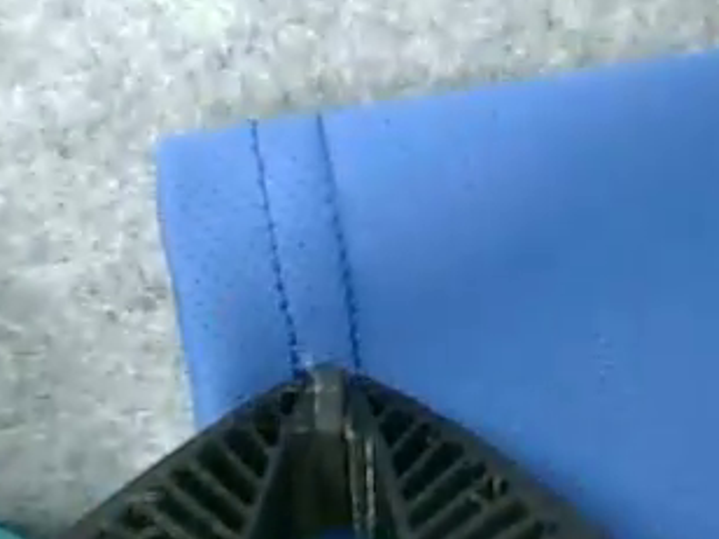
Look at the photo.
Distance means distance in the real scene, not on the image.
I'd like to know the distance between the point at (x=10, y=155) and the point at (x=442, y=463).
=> Estimated: 65 mm.
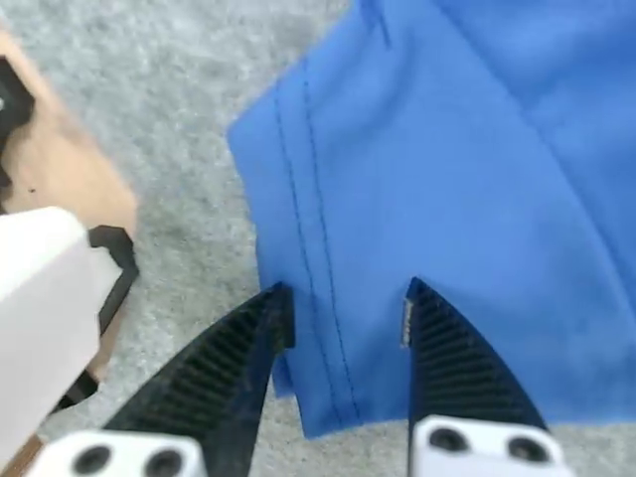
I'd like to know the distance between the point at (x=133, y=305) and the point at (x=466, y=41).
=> Estimated: 121 mm.
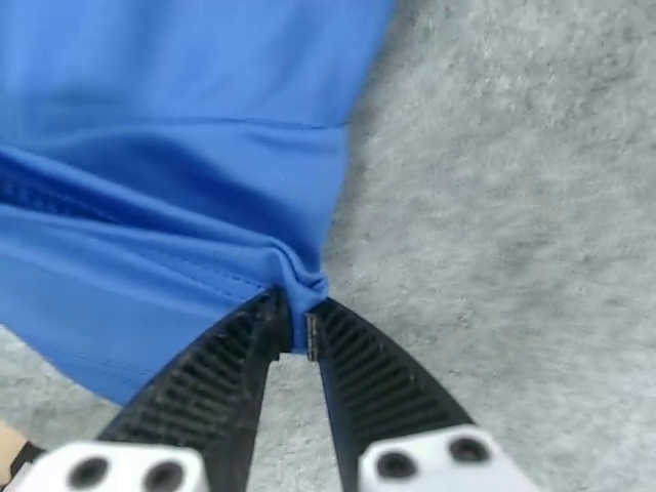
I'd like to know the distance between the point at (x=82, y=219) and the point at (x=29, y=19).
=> Estimated: 53 mm.
